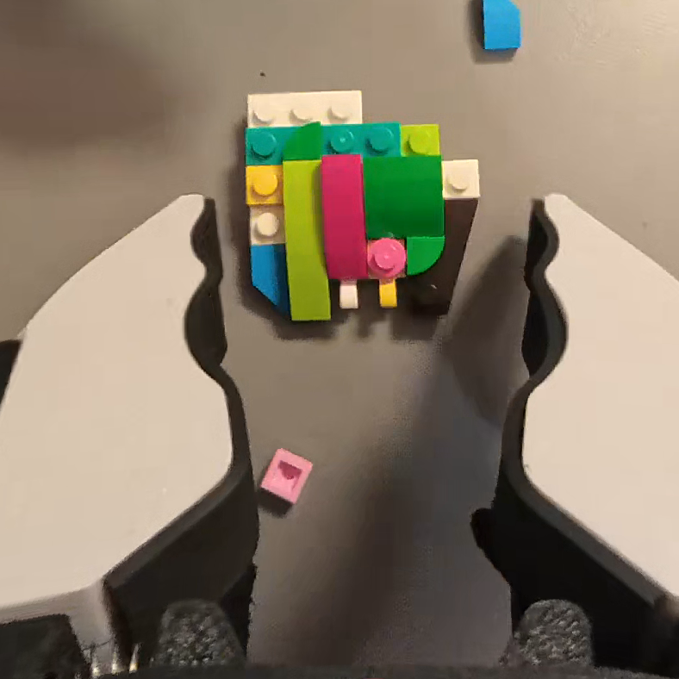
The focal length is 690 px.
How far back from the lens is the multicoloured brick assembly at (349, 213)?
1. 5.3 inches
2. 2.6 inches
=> 1.
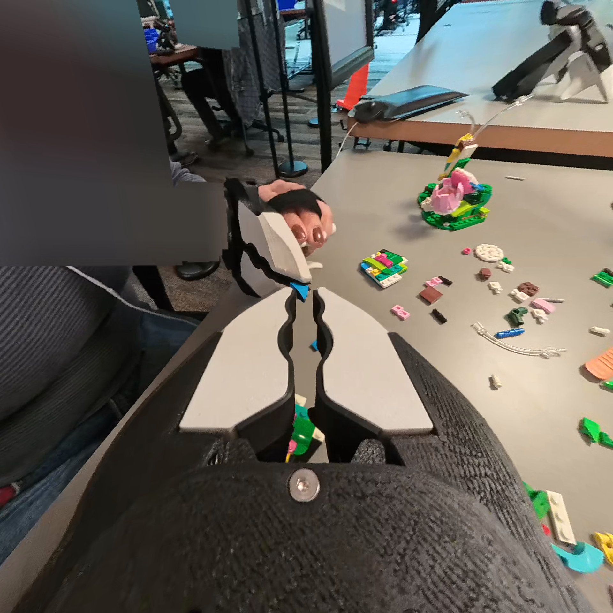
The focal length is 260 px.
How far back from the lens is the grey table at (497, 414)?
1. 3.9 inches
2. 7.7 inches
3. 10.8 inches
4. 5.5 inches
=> 2.
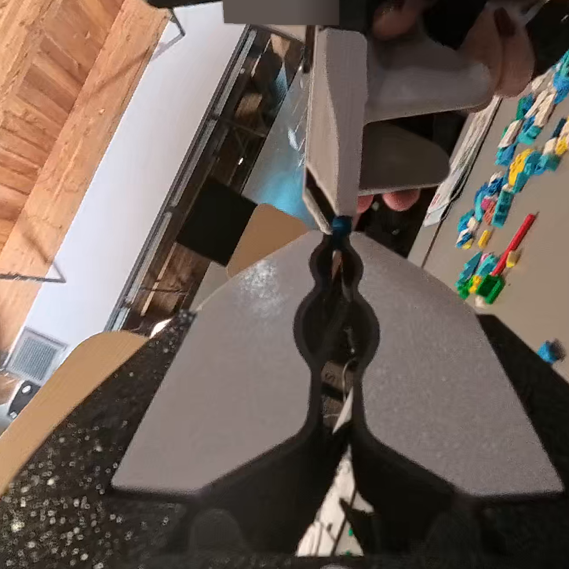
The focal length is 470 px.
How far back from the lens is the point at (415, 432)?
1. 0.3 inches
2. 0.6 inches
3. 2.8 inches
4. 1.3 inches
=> 3.
